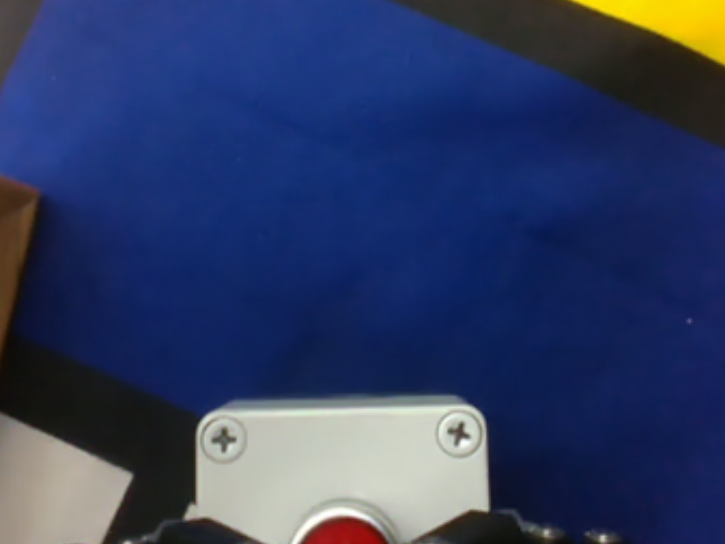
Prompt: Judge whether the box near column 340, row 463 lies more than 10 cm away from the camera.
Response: yes

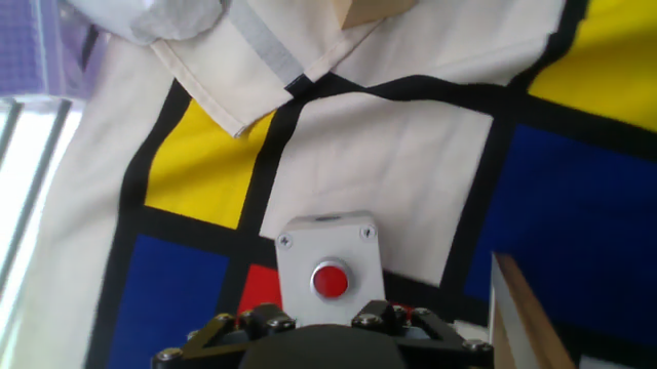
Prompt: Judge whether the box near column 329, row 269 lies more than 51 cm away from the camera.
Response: no

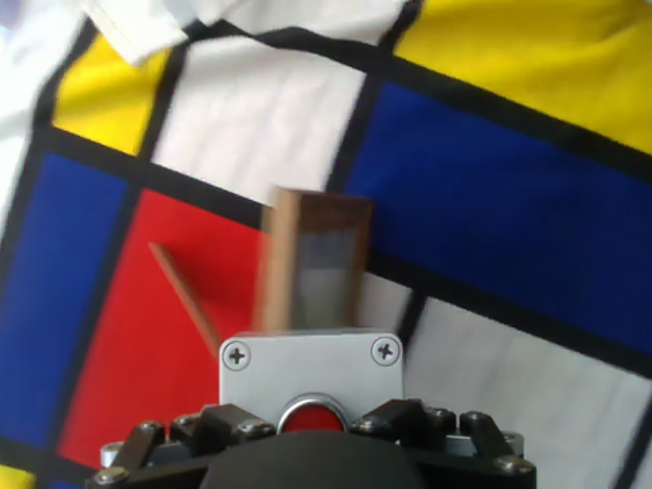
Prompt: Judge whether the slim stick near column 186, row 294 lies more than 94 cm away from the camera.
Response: no

